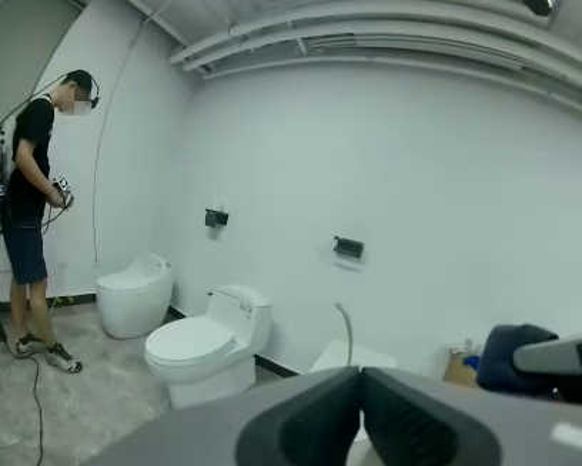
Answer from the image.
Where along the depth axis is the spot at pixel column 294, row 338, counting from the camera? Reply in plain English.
The spot at pixel column 294, row 338 sits about 144.5 centimetres away.
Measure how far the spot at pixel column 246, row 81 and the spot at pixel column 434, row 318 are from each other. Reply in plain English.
It's about 260.8 centimetres.
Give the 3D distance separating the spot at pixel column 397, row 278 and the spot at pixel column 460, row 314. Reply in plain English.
Straight line: 44.6 centimetres.
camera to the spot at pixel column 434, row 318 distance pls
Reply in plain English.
Roughly 100.1 centimetres.
